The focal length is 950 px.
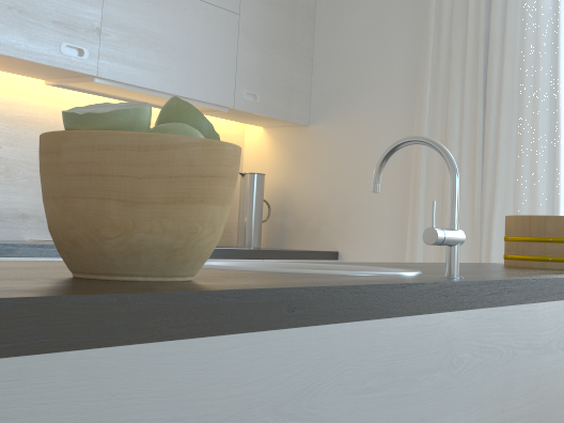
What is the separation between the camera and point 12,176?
3668mm

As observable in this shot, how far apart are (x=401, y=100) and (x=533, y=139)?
2.35 ft

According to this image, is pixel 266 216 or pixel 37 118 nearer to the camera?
pixel 37 118

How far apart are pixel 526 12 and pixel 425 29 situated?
0.49m

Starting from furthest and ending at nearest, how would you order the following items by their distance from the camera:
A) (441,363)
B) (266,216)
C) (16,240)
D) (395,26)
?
(266,216)
(395,26)
(16,240)
(441,363)

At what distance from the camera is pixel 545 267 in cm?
242

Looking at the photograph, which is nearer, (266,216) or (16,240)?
(16,240)

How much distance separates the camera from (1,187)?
11.9 ft

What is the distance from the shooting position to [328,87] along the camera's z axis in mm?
4560

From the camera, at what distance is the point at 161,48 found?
3.73 meters

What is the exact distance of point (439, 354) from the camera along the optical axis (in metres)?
1.23

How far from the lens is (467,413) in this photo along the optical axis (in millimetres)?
1305

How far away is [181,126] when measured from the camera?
0.97m

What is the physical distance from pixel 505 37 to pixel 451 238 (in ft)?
9.13

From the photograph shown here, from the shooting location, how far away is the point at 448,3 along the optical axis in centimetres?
416

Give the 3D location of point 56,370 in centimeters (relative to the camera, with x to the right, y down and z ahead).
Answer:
(-16, 11, 70)

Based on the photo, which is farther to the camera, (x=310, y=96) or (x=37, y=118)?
(x=310, y=96)

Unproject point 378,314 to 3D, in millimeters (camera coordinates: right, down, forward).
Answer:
(111, 118, 1092)

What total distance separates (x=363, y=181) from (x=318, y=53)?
2.25ft

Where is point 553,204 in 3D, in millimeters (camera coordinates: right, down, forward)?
(1115, -25, 3811)

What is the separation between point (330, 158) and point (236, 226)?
2.04 ft

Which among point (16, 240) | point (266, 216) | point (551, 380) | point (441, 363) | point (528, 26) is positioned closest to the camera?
point (441, 363)

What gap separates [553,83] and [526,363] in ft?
8.56
